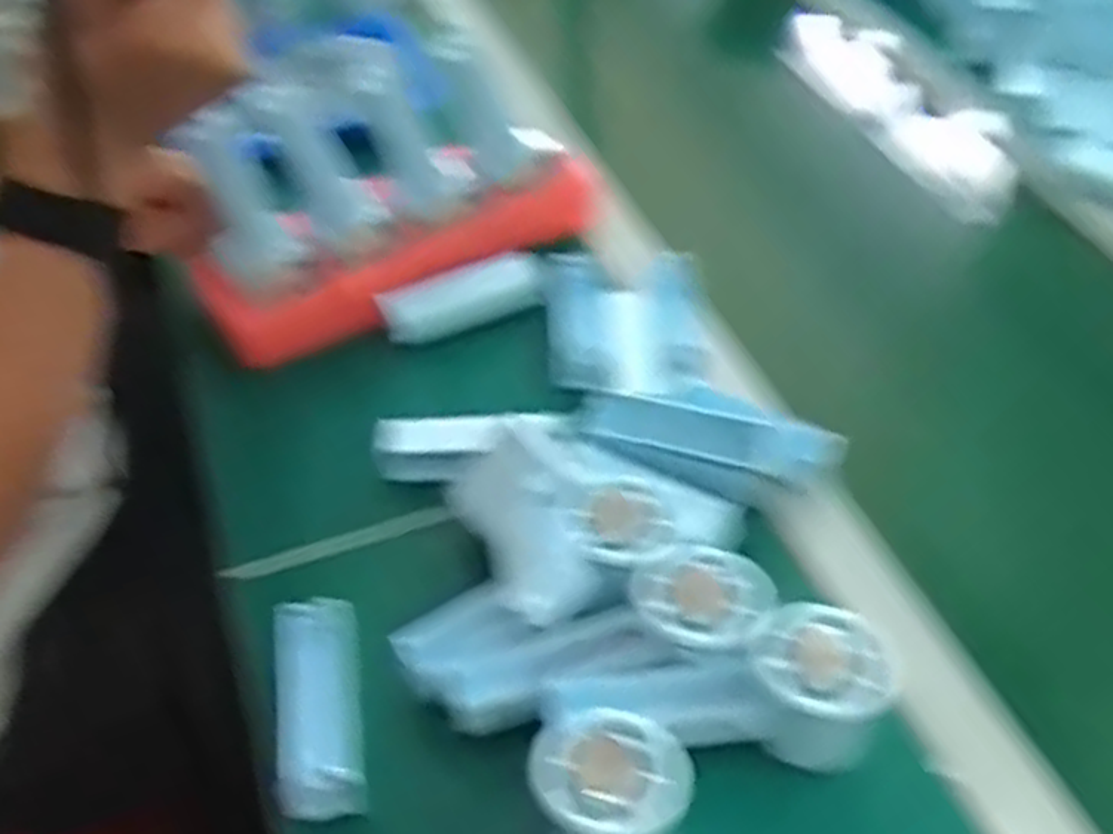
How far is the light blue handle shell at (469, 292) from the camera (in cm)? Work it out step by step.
Opposite edges: (384, 324), (541, 272)
Physical span ≈ 11.0 cm
Span in the image = √((541 − 384)² + (324 − 272)²) = 165 px
Focal length ≈ 1120 px
Distance = focal length × physical span / span in the image = 1120 × 11.0 / 165 = 74.7 cm
